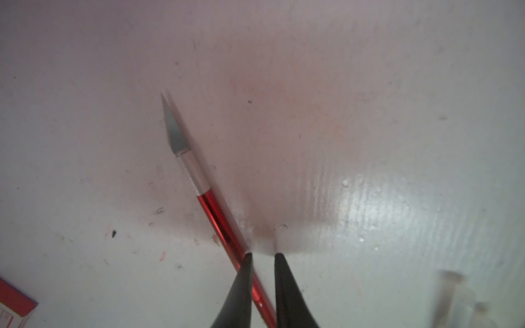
In gripper coordinates, the vertical delta from the gripper's pointing axis to the red carving knife at (216, 210) is 0.024 m up.
Compared with the jaws, the red carving knife at (216, 210) is off to the left.
Only counting the approach direction, the red carving knife at (216, 210) is forward of the fingertip plane by 0.012 m.
